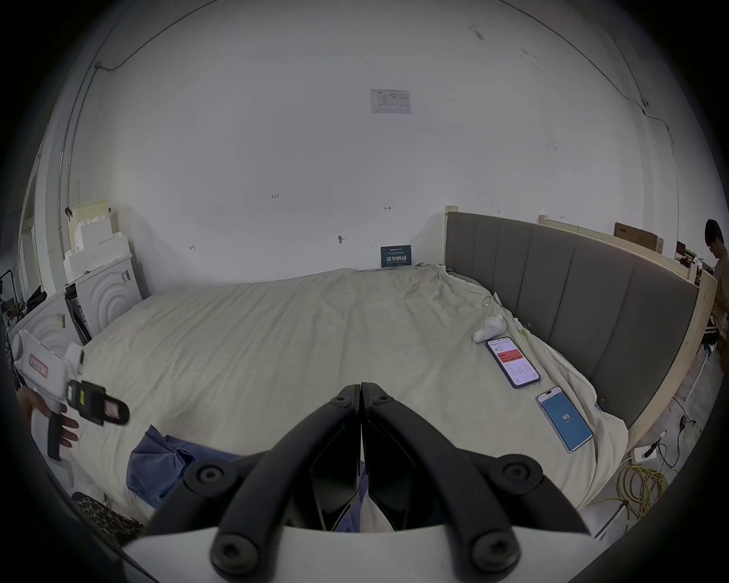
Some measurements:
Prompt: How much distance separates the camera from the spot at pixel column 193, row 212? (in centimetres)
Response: about 100.4 cm

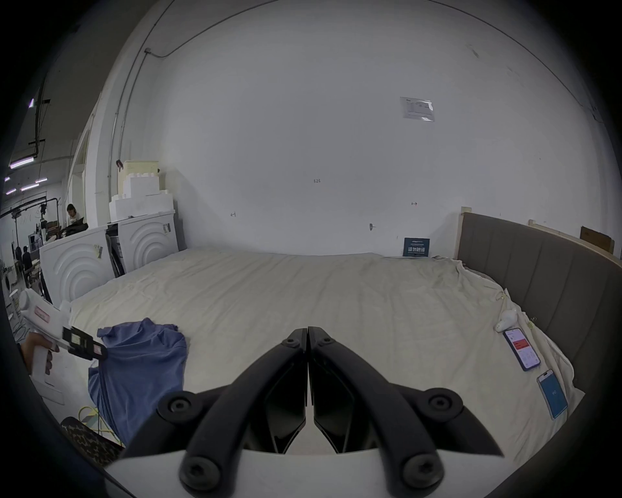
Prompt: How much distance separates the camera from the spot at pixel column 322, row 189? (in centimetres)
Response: about 110.6 cm

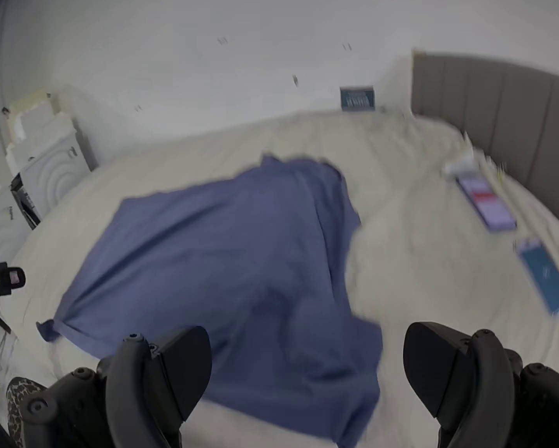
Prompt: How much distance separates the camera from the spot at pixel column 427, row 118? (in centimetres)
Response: about 68.2 cm

